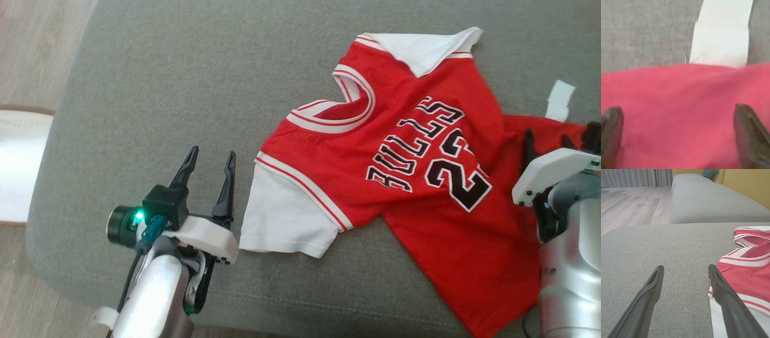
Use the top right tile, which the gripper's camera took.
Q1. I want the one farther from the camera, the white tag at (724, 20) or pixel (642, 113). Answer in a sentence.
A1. Of the pair the white tag at (724, 20) and pixel (642, 113), the one farther out is the white tag at (724, 20).

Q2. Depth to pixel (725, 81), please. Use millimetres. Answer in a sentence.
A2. The camera is separated from pixel (725, 81) by 114 mm.

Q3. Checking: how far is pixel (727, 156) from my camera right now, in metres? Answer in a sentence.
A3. The camera sees pixel (727, 156) at a depth of 0.100 m.

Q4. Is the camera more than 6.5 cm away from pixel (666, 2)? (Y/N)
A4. Y

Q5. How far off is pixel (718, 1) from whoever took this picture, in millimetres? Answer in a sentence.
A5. In camera coordinates, pixel (718, 1) has a depth of 151 mm.

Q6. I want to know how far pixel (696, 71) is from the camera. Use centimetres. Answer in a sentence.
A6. Pixel (696, 71) is at a depth of 12.0 cm.

